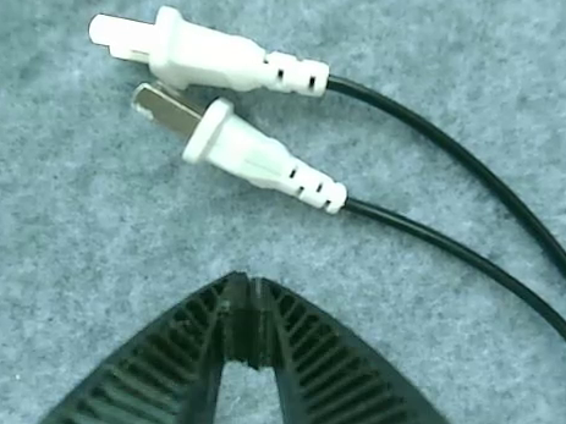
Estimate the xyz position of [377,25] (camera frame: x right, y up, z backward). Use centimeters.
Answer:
(2.2, 4.4, -12.9)

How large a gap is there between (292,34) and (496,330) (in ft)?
0.28

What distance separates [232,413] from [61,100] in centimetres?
9.1

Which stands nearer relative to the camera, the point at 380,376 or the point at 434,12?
the point at 380,376

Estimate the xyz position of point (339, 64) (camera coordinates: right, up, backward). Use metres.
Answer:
(0.013, 0.036, -0.131)

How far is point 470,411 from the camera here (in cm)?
13.7

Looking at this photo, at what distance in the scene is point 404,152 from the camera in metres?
0.13

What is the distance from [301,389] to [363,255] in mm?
48

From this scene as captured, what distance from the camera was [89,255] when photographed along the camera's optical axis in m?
0.14

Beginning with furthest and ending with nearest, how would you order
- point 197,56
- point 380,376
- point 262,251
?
point 262,251 > point 197,56 > point 380,376

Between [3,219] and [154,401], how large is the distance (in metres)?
0.08

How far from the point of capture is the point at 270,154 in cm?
12.3

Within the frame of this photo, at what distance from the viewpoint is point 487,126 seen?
12.8 centimetres

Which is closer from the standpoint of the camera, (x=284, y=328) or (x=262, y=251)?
(x=284, y=328)

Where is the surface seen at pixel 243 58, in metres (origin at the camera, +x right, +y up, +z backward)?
(-0.008, 0.033, -0.119)

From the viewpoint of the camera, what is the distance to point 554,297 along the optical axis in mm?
132

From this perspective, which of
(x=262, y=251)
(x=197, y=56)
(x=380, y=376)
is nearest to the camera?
(x=380, y=376)

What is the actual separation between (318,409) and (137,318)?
6.9 centimetres

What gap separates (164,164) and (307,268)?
0.04m

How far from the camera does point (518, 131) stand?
0.13m

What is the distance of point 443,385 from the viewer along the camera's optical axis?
13.7cm

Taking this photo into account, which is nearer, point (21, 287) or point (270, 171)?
point (270, 171)

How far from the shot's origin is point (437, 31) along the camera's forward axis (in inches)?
5.01
